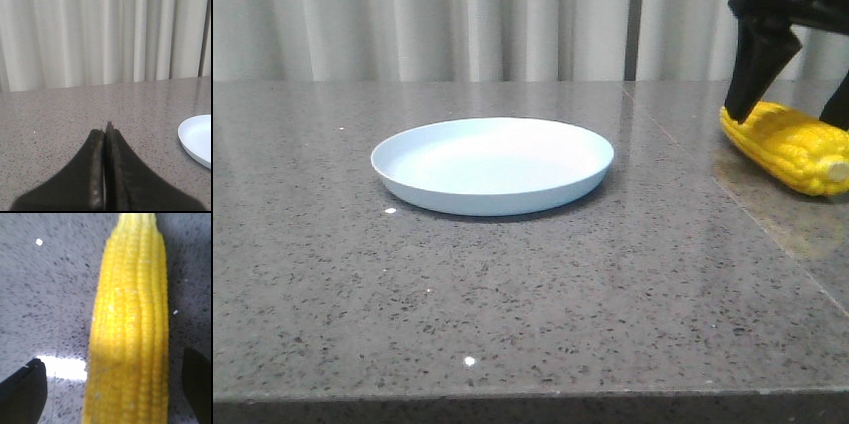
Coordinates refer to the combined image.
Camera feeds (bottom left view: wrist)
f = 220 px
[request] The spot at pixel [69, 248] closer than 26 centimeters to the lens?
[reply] yep
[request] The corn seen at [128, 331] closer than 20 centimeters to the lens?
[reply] yep
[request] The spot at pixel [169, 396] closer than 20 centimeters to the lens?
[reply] yep
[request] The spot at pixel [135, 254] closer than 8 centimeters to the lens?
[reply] nope
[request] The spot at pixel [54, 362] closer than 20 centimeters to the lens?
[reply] yep
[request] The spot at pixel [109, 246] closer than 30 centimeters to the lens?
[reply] yep
